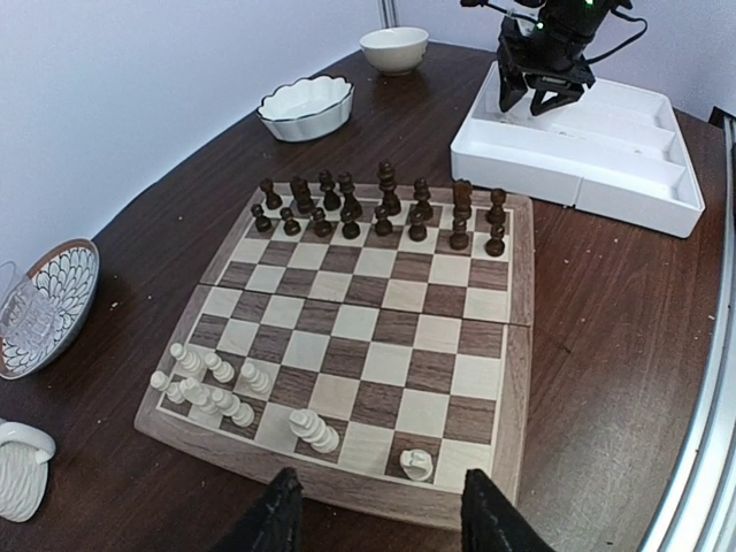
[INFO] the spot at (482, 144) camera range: 42 cm
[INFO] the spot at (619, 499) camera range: 20 cm
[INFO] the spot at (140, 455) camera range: 27 cm
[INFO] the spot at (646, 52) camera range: 47 cm
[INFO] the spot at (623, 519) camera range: 19 cm
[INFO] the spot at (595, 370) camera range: 26 cm
